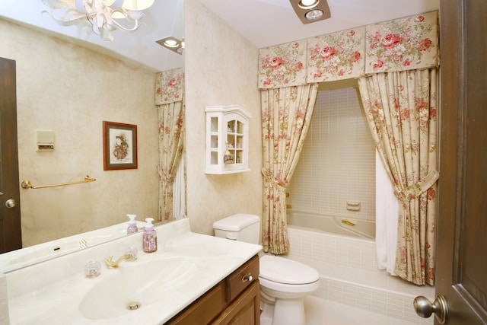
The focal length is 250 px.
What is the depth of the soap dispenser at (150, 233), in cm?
125.8
